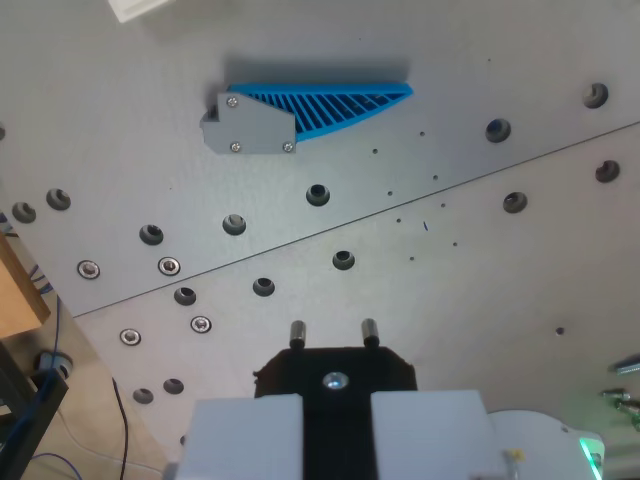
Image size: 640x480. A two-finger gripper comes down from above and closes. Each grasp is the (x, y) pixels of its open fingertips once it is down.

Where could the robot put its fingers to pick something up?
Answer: [[305, 65], [306, 154]]

